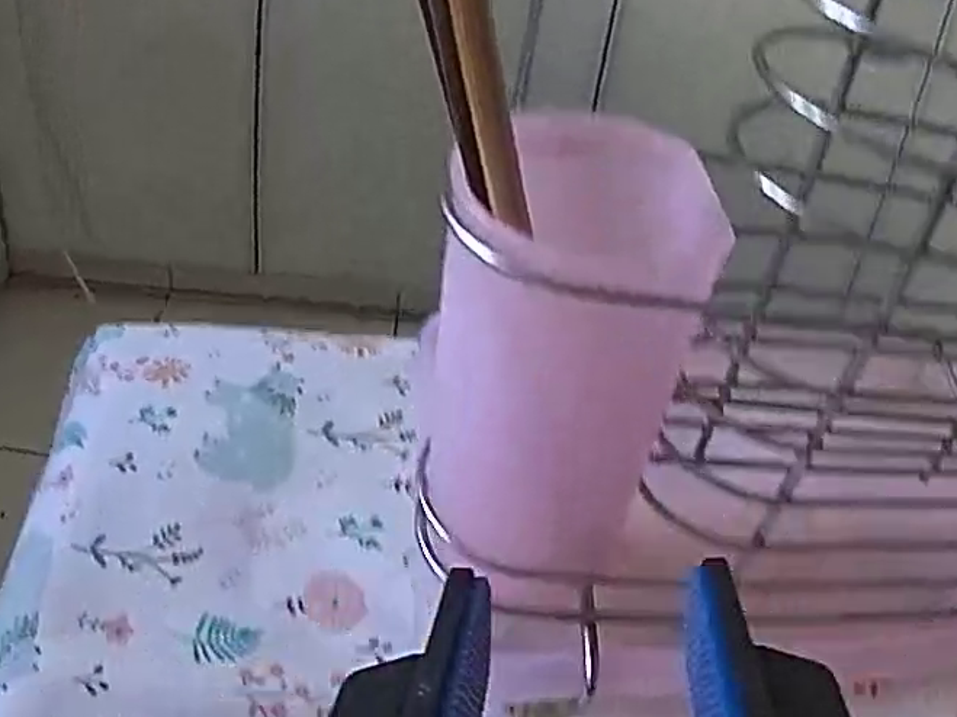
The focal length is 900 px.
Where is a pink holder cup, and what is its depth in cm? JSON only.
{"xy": [564, 331], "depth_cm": 17.8}
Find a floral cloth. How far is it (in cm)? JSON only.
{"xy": [217, 542], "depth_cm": 28.5}
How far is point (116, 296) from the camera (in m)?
1.109
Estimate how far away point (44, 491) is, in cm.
27.8
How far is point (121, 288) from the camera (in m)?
1.120
